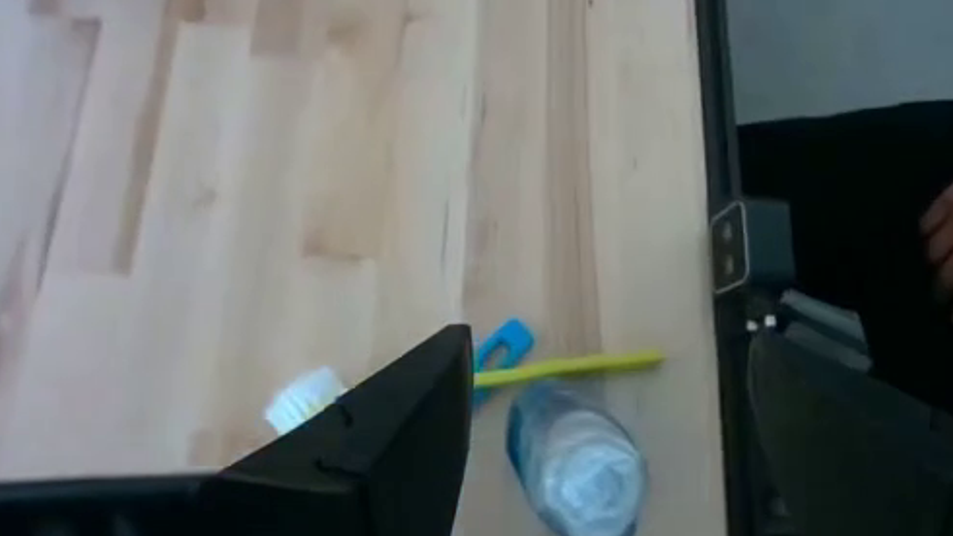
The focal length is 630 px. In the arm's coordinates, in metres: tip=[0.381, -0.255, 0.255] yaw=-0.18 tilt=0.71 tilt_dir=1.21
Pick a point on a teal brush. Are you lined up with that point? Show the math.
Teal brush: pixel (503, 342)
Spot straight below the gripper: (513, 435)
Offset right in the picture ≈ -0.006 m
Offset up in the picture ≈ 0.054 m
Picture right, in the arm's axes = (cos(yaw), sin(yaw)) = (cos(-0.18), sin(-0.18)) = (0.984, -0.179)
Picture up, in the arm's axes = (-sin(yaw), cos(yaw)) = (0.179, 0.984)
Move = offset right * picture right + offset up * picture up = -0.006 * (0.984, -0.179) + 0.054 * (0.179, 0.984) = (0.004, 0.054) m
Target = tip + move = (0.381, -0.255) + (0.004, 0.054) = (0.385, -0.201) m
Distance to move = sqrt(0.004^2 + 0.054^2) = 0.054 m
Lined up (within 0.02 m)? 0.054 >= 0.02, so no
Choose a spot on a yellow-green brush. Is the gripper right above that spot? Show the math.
Yellow-green brush: pixel (561, 364)
Spot straight below the gripper: (513, 435)
Offset right in the picture ≈ 0.027 m
Offset up in the picture ≈ 0.040 m
Picture right, in the arm's axes = (cos(yaw), sin(yaw)) = (cos(-0.18), sin(-0.18)) = (0.984, -0.179)
Picture up, in the arm's axes = (-sin(yaw), cos(yaw)) = (0.179, 0.984)
Move = offset right * picture right + offset up * picture up = 0.027 * (0.984, -0.179) + 0.040 * (0.179, 0.984) = (0.034, 0.035) m
Target = tip + move = (0.381, -0.255) + (0.034, 0.035) = (0.415, -0.220) m
Distance to move = sqrt(0.034^2 + 0.035^2) = 0.049 m
Lined up (within 0.02 m)? 0.049 >= 0.02, so no
